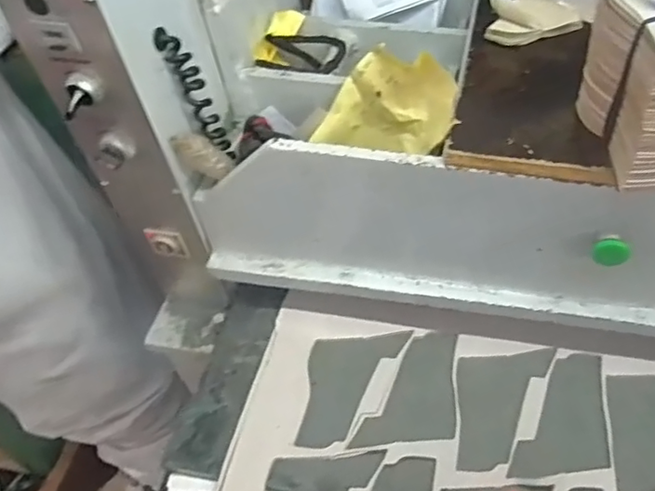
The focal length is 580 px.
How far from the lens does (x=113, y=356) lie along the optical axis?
1.26 meters

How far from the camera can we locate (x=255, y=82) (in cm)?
75.6

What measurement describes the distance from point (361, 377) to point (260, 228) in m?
0.33

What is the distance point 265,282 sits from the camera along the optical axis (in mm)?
792

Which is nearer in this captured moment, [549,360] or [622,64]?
[622,64]

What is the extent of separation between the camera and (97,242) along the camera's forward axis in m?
1.16

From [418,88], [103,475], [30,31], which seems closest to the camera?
[30,31]

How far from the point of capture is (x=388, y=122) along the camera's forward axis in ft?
2.40

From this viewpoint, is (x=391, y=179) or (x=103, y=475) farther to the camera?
(x=103, y=475)

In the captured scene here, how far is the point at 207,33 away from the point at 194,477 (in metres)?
0.52

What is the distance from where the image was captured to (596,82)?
20.54 inches

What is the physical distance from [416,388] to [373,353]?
3.06 inches

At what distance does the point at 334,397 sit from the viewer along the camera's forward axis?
763 millimetres

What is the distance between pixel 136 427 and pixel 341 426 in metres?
0.91

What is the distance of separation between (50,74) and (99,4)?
11.2cm

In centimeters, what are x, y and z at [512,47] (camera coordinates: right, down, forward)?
(22.9, -24.5, 68.0)

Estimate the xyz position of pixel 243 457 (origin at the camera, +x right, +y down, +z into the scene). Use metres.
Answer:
(-0.093, 0.248, 0.727)

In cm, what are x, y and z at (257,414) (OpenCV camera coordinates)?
(-8.1, 20.8, 76.2)

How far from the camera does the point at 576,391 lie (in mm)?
709

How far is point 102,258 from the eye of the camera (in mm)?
1173

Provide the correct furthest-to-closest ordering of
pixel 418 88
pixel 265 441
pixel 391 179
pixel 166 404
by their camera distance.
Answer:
1. pixel 166 404
2. pixel 391 179
3. pixel 265 441
4. pixel 418 88

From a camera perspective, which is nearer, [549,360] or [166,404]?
[549,360]

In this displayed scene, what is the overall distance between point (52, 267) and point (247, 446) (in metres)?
0.53
